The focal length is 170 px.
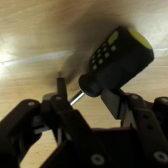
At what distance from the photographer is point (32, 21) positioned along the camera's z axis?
138 millimetres

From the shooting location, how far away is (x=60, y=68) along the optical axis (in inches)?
6.75

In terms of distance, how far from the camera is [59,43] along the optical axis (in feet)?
0.508

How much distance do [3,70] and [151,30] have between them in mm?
146

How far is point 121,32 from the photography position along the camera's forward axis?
14.3cm

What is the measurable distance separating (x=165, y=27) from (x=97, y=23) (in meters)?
0.065

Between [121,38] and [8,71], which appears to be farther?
[8,71]

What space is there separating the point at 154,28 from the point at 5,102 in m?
0.170

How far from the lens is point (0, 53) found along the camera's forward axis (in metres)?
0.149

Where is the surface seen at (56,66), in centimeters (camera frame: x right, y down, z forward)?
(-2.8, -1.8, 16.9)

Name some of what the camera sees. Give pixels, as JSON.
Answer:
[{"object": "screwdriver", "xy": [120, 61]}]

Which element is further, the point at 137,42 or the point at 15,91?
the point at 15,91

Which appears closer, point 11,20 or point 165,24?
point 11,20

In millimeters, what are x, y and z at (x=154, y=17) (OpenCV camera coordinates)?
(61, -59, 160)

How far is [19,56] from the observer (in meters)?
0.154

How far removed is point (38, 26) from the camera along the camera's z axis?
0.465 ft

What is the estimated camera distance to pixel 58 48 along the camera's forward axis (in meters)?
0.158

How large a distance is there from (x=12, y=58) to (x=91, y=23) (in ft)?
0.258
